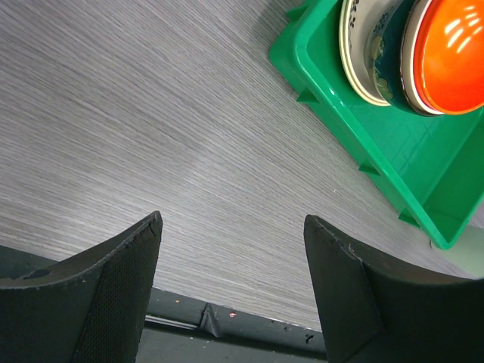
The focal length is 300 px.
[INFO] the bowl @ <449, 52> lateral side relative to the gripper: right
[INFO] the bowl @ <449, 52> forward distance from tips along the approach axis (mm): 152
